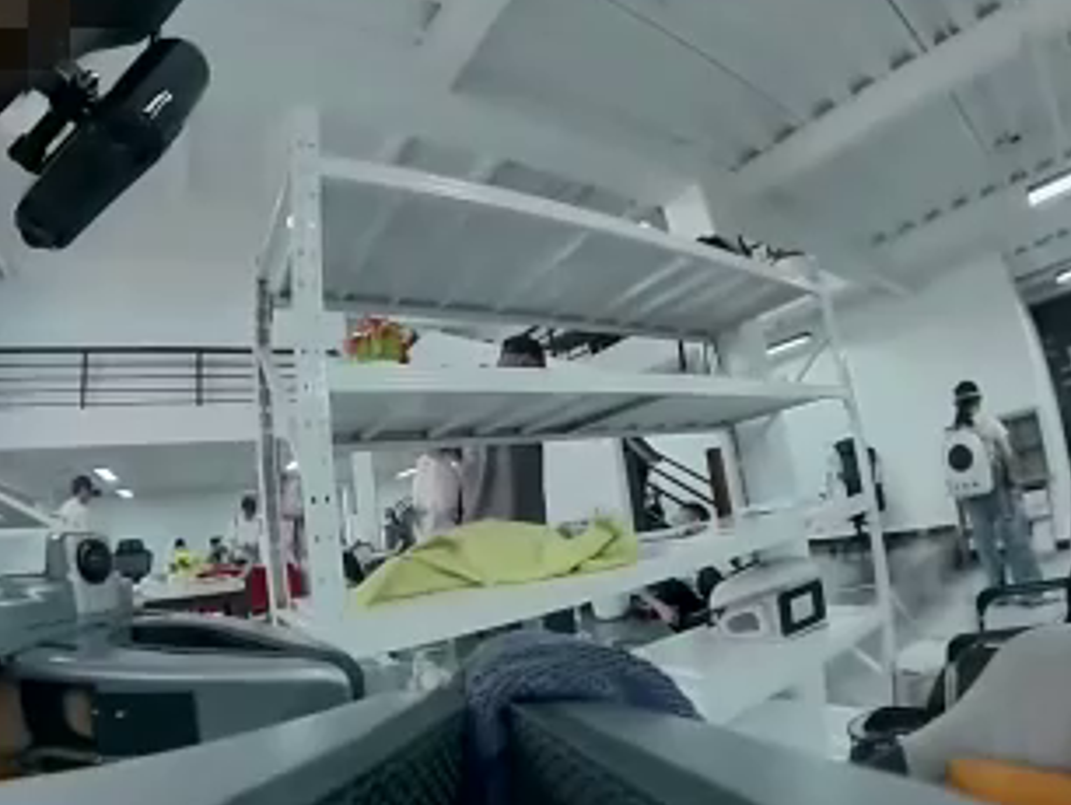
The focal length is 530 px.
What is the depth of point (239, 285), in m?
6.598
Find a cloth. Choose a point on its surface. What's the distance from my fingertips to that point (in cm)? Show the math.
Where the fingertips would meet: pixel (452, 687), depth ≈ 10.7 cm
Cloth: pixel (488, 554), depth ≈ 111.7 cm
Forward = object depth - fingertip depth = 111.7 - 10.7 = 101.0 cm
Right of the fingertips ≈ 1.3 cm
Down from the fingertips ≈ 19.5 cm
Distance = √(forward² + right² + down²) = √(101.0² + 1.3² + 19.5²) = 102.9 cm
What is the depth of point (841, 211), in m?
3.243
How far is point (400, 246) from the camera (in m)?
1.256
